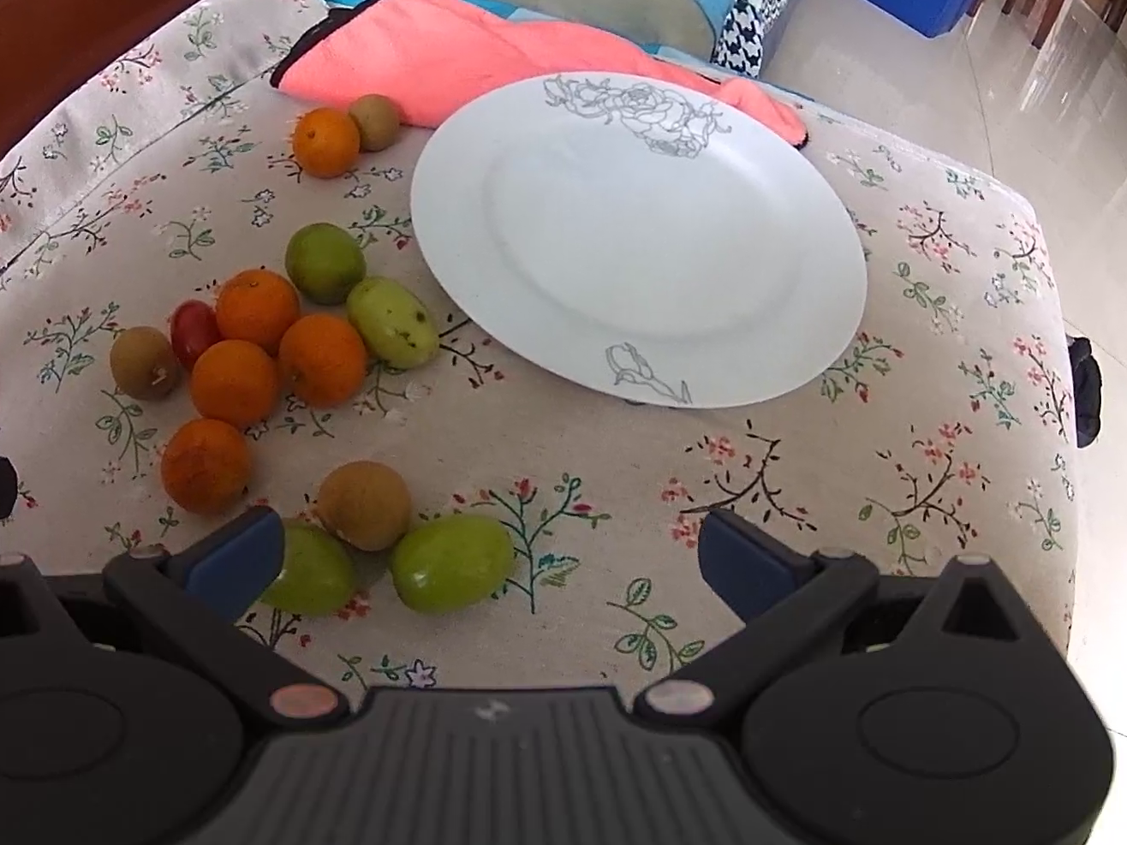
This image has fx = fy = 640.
Looking at the green fruit @ column 454, row 562 and the pink cloth @ column 435, row 52, the one further back is the pink cloth.
Edge to edge, the green fruit @ column 454, row 562 spans 1.4 inches.
From the camera's viewpoint, the farther of the brown fruit @ column 363, row 504 and the white plate @ column 625, row 229 is the white plate.
The estimated width of the brown fruit @ column 363, row 504 is 1.1 inches.
The segment joining the green fruit @ column 454, row 562 and the pink cloth @ column 435, row 52 has a length of 10.5 inches.
